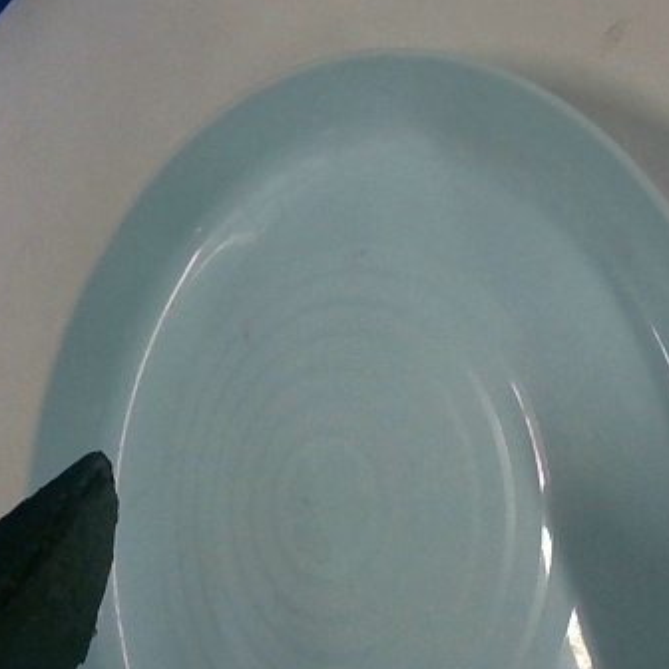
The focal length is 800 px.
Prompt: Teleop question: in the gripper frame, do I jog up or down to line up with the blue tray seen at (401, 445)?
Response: Down.

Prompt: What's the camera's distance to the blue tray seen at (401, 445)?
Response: 155 millimetres.

